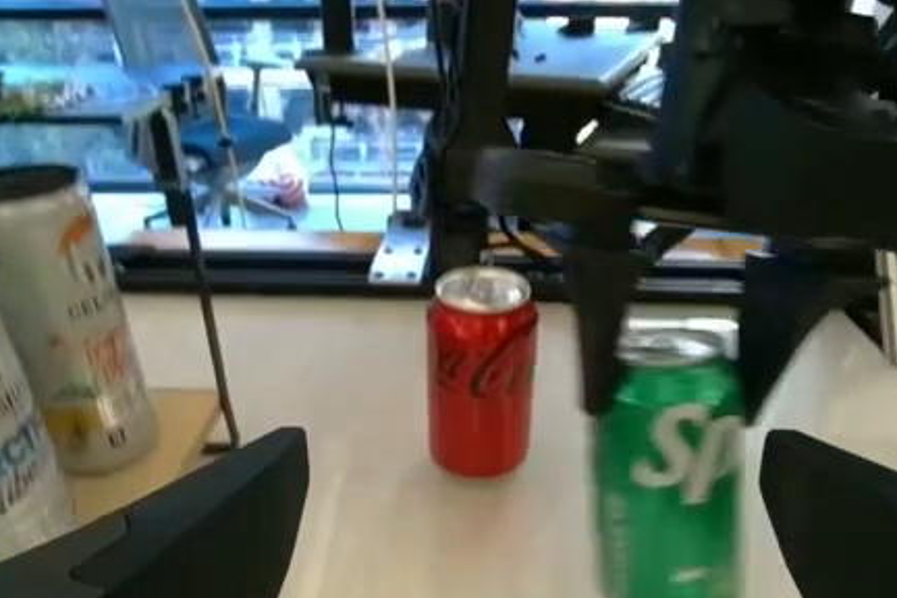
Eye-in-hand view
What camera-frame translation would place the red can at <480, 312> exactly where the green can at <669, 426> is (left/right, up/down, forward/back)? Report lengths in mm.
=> right 66 millimeters, then down 49 millimeters, then back 117 millimeters
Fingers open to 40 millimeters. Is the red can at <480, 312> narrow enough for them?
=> no
